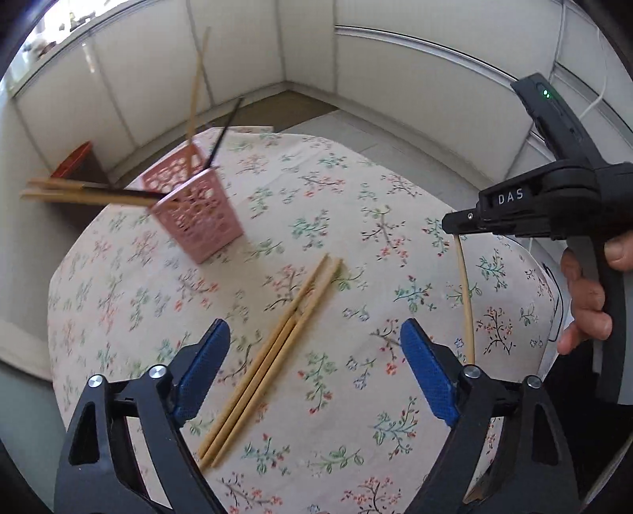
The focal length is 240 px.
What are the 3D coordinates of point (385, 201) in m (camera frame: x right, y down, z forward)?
(0.085, -0.072, 0.290)

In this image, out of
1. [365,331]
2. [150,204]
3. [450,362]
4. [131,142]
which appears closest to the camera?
[450,362]

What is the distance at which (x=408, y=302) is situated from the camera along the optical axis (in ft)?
0.730

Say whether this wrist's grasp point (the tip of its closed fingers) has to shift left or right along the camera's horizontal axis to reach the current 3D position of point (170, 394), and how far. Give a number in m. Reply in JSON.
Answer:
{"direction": "left", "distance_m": 0.048}

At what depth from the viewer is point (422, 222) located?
0.272 metres

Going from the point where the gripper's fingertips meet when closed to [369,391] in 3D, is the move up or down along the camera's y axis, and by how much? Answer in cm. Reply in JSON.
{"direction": "down", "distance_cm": 7.8}

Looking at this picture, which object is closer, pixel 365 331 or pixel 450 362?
pixel 450 362

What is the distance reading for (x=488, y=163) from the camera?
55.1 cm

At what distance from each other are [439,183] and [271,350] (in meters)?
0.724

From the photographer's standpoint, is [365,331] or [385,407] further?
[365,331]

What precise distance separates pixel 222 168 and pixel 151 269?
0.617 feet

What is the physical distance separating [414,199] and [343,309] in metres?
0.173

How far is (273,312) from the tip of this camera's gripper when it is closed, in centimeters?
10.3

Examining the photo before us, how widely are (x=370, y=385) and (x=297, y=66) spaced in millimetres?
1259

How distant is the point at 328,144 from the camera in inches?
14.21

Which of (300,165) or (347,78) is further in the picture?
(347,78)

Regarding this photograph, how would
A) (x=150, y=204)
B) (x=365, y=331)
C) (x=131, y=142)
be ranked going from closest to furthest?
(x=150, y=204) < (x=365, y=331) < (x=131, y=142)

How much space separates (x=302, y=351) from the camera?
0.205 metres

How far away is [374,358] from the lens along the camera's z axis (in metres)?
0.198

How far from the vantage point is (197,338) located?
8.30 inches

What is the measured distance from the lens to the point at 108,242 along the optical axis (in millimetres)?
276

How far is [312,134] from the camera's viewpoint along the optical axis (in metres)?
0.838

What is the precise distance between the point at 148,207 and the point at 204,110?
3.485ft

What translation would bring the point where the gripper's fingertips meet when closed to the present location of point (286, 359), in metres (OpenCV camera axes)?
(-0.027, 0.053, 0.070)

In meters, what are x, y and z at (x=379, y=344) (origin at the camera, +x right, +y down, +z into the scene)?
(0.055, 0.077, 0.203)

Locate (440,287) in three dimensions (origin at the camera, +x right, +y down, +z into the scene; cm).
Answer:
(12.8, 2.9, 22.9)

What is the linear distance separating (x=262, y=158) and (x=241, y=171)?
0.041 m
